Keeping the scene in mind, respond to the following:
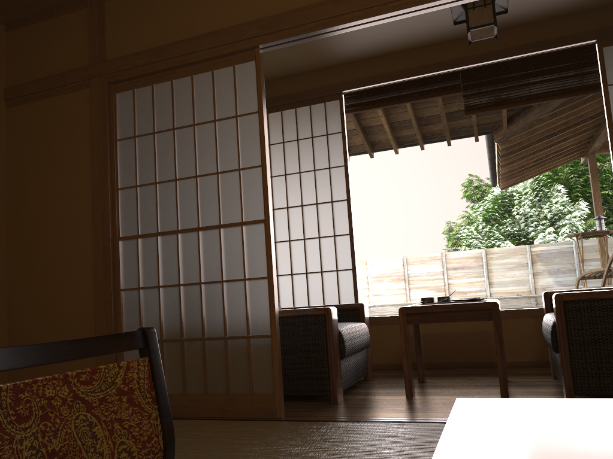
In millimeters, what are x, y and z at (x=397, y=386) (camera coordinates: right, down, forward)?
(570, 982, 3304)

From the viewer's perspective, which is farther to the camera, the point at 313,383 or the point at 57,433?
the point at 313,383

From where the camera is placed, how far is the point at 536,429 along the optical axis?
2.72 ft

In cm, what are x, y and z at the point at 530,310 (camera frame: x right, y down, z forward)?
(160, 58, 379)

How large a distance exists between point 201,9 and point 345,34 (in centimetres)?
131

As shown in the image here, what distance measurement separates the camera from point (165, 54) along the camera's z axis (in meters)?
3.04

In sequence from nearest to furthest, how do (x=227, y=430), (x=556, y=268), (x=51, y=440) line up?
(x=51, y=440) → (x=227, y=430) → (x=556, y=268)

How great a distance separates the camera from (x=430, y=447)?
6.45 feet

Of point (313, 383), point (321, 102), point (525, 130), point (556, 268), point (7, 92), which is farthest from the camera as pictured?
point (556, 268)

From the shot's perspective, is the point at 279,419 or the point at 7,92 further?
the point at 7,92

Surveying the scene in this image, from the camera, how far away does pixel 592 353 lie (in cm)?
247

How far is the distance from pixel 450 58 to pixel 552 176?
13294mm

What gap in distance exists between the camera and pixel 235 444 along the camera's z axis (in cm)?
220

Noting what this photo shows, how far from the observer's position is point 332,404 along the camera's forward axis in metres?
2.87

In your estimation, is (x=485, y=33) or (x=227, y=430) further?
(x=485, y=33)

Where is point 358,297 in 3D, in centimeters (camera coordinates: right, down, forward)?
(42, 54, 425)

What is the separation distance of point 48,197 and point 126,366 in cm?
251

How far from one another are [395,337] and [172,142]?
13.3 feet

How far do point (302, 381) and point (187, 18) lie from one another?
2.14m

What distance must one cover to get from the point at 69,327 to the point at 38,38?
185cm

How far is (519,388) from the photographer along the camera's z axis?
2.97 m

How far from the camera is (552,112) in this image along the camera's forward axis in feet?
17.8

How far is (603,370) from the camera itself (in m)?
2.45
